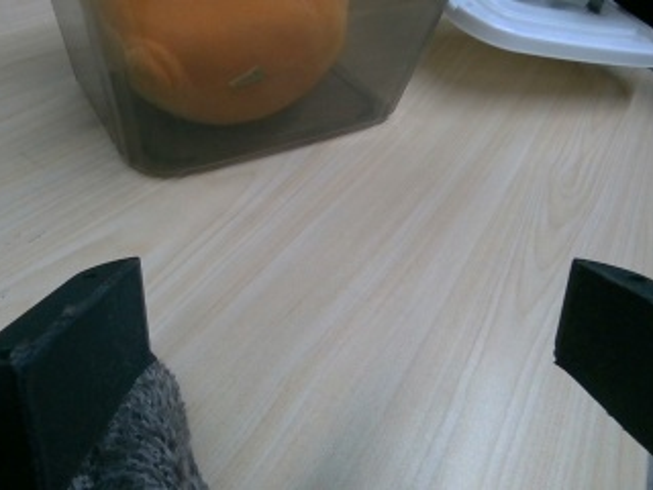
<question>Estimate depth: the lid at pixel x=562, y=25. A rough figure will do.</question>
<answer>I'd estimate 0.36 metres.</answer>
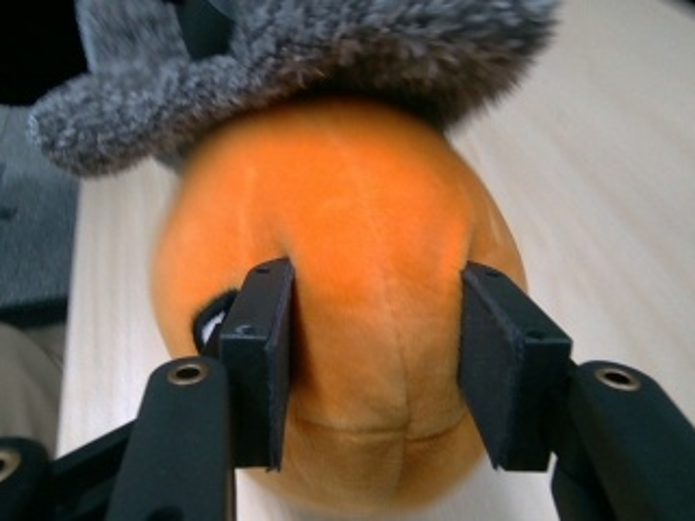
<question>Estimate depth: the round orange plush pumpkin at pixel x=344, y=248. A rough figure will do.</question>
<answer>I'd estimate 0.09 metres.</answer>
